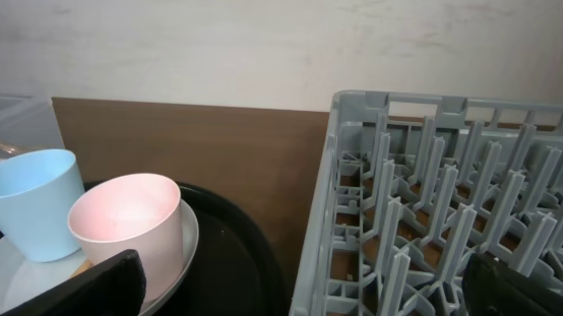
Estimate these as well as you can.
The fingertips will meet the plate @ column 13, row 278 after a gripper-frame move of 0.25 metres left, 0.15 metres down and 0.14 metres forward.
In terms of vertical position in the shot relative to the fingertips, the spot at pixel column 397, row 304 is further down.
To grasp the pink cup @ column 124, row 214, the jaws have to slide left.
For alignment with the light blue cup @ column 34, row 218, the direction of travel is left.
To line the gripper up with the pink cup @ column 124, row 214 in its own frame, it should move 0.15 metres left and 0.09 metres down.
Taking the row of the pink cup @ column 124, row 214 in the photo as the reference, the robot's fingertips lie below it.
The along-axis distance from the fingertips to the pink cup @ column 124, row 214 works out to 0.15 metres.
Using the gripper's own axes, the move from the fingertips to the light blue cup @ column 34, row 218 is 0.22 metres left, 0.09 metres down and 0.14 metres forward.
